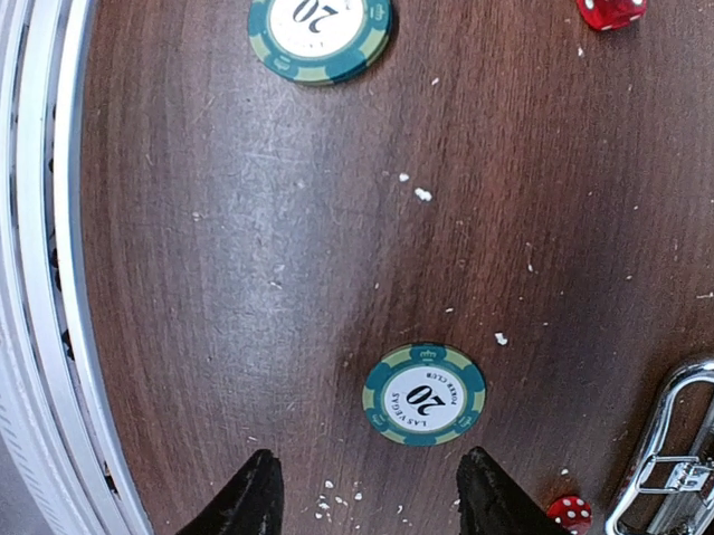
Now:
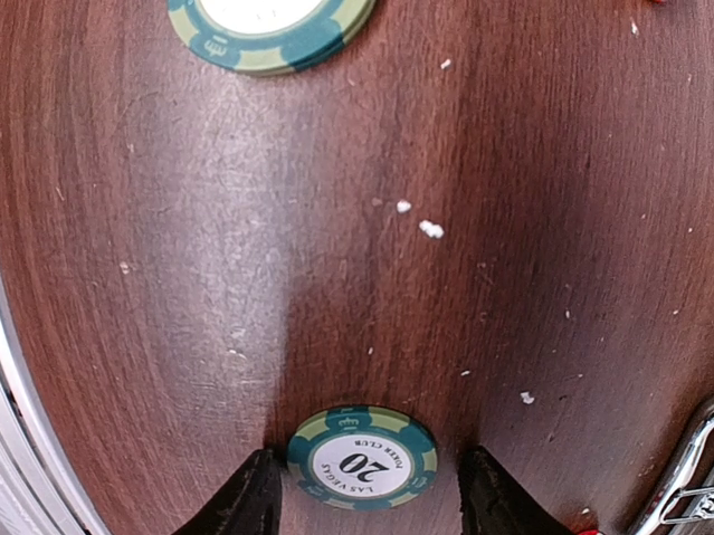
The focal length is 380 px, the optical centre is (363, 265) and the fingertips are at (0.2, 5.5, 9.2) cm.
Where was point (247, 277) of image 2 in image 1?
[290, 224]
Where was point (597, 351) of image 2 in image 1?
[558, 303]
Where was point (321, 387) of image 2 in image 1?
[338, 314]
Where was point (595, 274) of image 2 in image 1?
[550, 236]
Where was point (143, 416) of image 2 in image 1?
[189, 343]
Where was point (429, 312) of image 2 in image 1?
[421, 256]
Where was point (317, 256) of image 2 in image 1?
[342, 210]
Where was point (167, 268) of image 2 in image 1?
[230, 217]
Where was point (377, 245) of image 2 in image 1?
[384, 204]
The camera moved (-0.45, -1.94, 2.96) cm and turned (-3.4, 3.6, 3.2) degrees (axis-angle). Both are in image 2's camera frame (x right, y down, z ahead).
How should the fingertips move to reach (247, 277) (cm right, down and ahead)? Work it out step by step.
Same point in image 1: (290, 224)
Lens distortion: small
With the camera's turn undone = (290, 224) rotated by (3.4, -3.6, -3.2) degrees = (261, 205)
Disparity in y = 205 - 277 = -72 px
Pixels from centre = 205 - 265 = -60 px
Depth = (focal length · move down - pixels from centre · move ahead) / disparity = (380 · (-1.94) - (-60) · 2.96) / (-72) = (-737.2 - (-177.6)) / (-72) = -559.6 / (-72) = 7.8 cm
Right of the camera = (x - centre x) · depth / focal length = (247 - 363) · 7.8 / 380 = -2.4 cm
Down from the camera = (y - centre y) · depth / focal length = (277 - 265) · 7.8 / 380 = 0.2 cm
From the fingertips = (right, down, depth) - fingertips = (-2.4, 0.2, 7.8) - (0.2, 5.5, 9.2) = (-2.6, -5.3, -1.4) cm
Would the fingertips close on that exact spot? no
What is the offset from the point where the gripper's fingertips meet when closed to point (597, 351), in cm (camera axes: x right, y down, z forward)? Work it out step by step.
Same point in image 1: (558, 303)
Lens distortion: too large to triangulate
Depth by eye ≈ 8.1 cm
Right of the camera ≈ 5.8 cm
Down from the camera ≈ 2.1 cm
From the fingertips = (right, down, depth) - fingertips = (5.8, 2.1, 8.1) - (0.2, 5.5, 9.2) = (5.6, -3.4, -1.1) cm
Would the fingertips close on that exact spot? no
